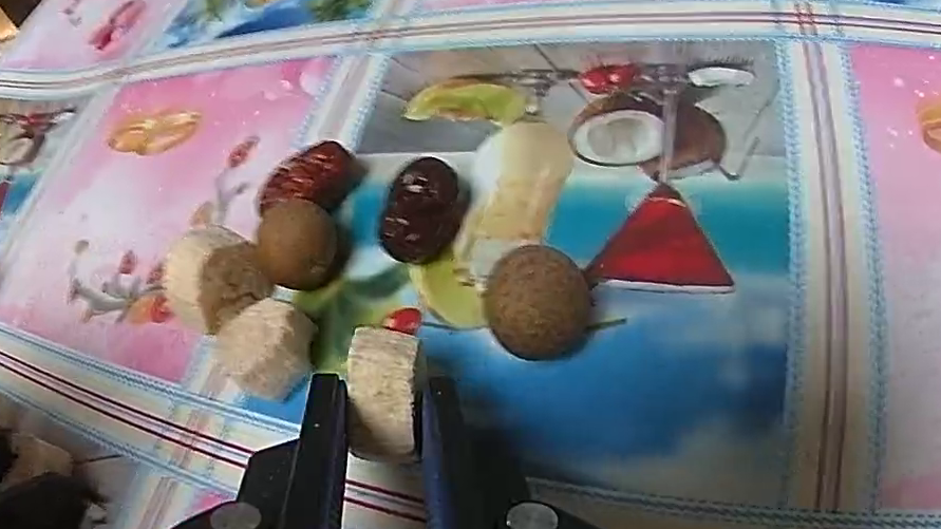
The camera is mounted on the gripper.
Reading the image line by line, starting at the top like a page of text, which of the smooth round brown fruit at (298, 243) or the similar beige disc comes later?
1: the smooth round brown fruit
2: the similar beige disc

2: the similar beige disc

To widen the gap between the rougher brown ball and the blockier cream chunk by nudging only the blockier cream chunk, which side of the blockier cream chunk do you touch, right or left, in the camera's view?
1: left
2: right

2: right

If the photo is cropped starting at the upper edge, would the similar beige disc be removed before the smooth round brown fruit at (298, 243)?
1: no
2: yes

1: no

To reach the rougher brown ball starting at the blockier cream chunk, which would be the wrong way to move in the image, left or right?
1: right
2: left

2: left

